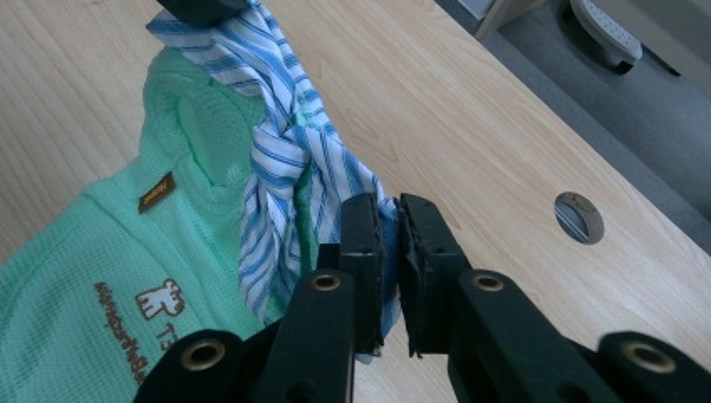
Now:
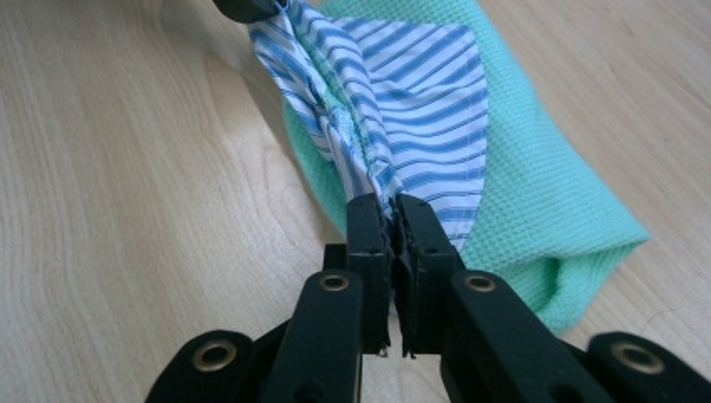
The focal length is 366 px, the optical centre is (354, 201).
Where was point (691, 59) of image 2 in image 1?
[451, 173]
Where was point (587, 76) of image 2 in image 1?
hidden
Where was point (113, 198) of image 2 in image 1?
out of view
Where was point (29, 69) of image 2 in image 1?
out of view
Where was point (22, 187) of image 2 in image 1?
out of view
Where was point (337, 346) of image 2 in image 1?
on the gripper
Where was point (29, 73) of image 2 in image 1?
out of view
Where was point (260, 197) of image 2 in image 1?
out of view
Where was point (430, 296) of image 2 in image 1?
on the gripper
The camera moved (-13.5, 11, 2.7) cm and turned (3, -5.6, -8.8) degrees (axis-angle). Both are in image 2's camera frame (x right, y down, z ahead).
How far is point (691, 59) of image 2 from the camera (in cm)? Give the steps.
Match in image 1: (451, 173)
Lens distortion: small
With the camera's turn undone = (451, 173) rotated by (-3, 5.6, 8.8) degrees = (492, 210)
Disparity in x = 492 − 691 = -199 px
Pixels from centre = 492 − 354 = 138 px
Depth = (focal length × move right − pixels from centre × move ahead) / disparity = (366 × (-13.5) − 138 × 2.7) / (-199) = (-4941 − 372.6) / (-199) = -5313.6 / (-199) = 26.7 cm
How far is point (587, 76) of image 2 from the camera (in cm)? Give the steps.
Match in image 1: hidden, so can't triangulate
Depth by eye ≈ 22.5 cm
